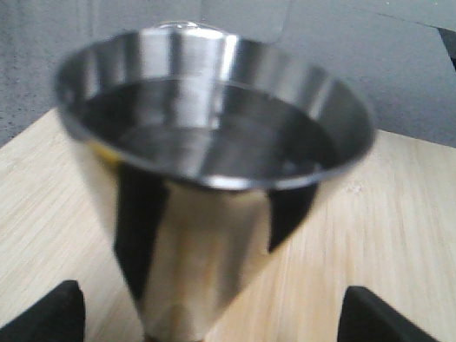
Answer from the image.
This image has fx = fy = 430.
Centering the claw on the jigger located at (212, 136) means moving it zero centimetres to the left and five centimetres up.
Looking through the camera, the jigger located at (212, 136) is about eight centimetres away.
